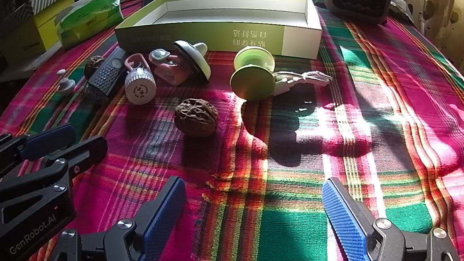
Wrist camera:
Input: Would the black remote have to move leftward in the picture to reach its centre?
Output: No
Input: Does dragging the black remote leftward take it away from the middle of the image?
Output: Yes
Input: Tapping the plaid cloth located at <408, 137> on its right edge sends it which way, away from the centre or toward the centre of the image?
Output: Toward the centre
